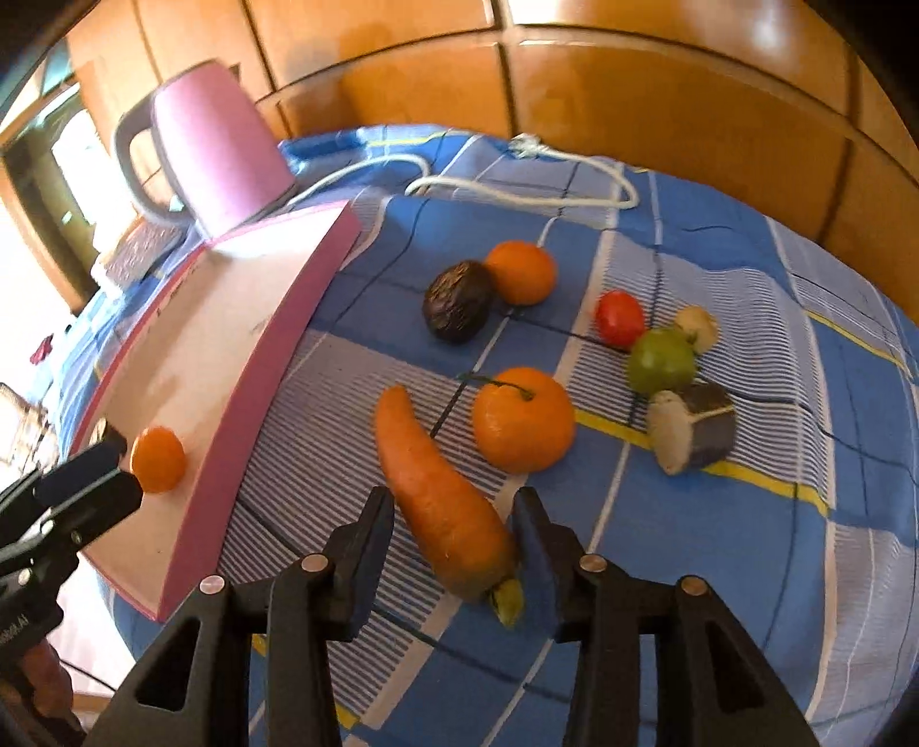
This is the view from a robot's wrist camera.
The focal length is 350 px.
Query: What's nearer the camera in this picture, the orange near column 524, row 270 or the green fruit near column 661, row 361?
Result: That would be the green fruit.
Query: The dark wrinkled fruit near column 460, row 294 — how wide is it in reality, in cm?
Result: It measures about 4.0 cm.
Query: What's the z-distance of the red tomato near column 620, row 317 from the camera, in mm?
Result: The red tomato near column 620, row 317 sits about 151 mm away.
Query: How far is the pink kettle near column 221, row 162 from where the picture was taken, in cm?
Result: Roughly 25.9 cm from the viewpoint.
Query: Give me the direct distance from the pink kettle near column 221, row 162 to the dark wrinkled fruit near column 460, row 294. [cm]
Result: They're about 34.7 cm apart.
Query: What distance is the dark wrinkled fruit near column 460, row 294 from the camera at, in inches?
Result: I'd say 6.3 in.
